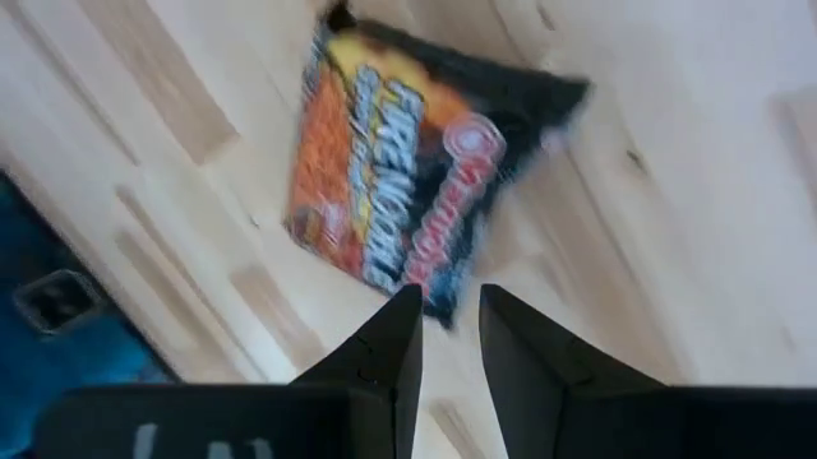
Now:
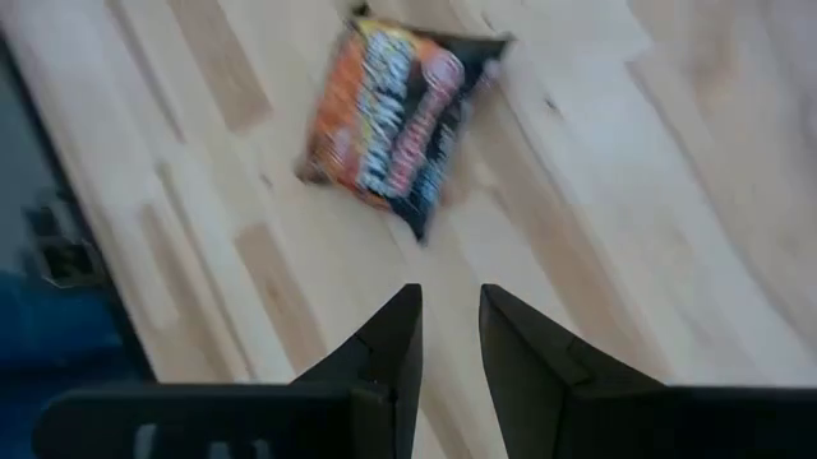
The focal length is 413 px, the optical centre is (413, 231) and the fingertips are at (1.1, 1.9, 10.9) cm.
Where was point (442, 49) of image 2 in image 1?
[470, 104]
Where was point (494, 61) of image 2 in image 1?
[555, 129]
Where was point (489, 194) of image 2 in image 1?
[535, 266]
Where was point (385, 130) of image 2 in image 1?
[393, 215]
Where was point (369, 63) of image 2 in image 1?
[358, 119]
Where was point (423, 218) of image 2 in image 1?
[450, 311]
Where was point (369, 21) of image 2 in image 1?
[347, 41]
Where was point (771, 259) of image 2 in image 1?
out of view
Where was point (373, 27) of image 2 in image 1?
[354, 58]
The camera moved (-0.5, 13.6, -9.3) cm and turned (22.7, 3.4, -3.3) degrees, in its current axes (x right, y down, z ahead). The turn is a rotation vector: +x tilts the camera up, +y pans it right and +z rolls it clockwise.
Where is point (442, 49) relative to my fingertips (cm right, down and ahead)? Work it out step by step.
In image 1: (470, 104)
Lens distortion: small
Without the rotation = (470, 104) rotated by (-22.7, -3.4, 3.3) degrees = (445, 274)
Parallax in y = 274 - 49 = 225 px
Pixels from centre = 274 - 231 = 43 px
Depth = (focal length * move down - pixels from centre * move ahead) / parallax = (413 * 13.6 - 43 * (-9.3)) / 225 = (5616.8 - (-399.9)) / 225 = 6016.7 / 225 = 26.7 cm
Right of the camera ≈ 1.9 cm
Down from the camera ≈ -12.0 cm
From the fingertips = (right, down, depth) - fingertips = (1.9, -12.0, 26.7) - (1.1, 1.9, 10.9) = (0.8, -13.9, 15.8) cm
Between the fingers? no
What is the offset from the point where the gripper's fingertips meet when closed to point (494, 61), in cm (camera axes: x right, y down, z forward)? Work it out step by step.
In image 1: (555, 129)
Lens distortion: small
Without the rotation = (555, 129) rotated by (-22.7, -3.4, 3.3) degrees = (527, 303)
Parallax in y = 303 - 61 = 242 px
Pixels from centre = 303 - 231 = 72 px
Depth = (focal length * move down - pixels from centre * move ahead) / parallax = (413 * 13.6 - 72 * (-9.3)) / 242 = (5616.8 - (-669.6)) / 242 = 6286.4 / 242 = 26.0 cm
Right of the camera = (x - centre x) * depth / focal length = (494 - 413) * 26.0 / 413 = 5.1 cm
Down from the camera = (y - centre y) * depth / focal length = (61 - 231) * 26.0 / 413 = -10.7 cm
From the fingertips = (right, down, depth) - fingertips = (5.1, -10.7, 26.0) - (1.1, 1.9, 10.9) = (4.0, -12.6, 15.1) cm
Between the fingers? no
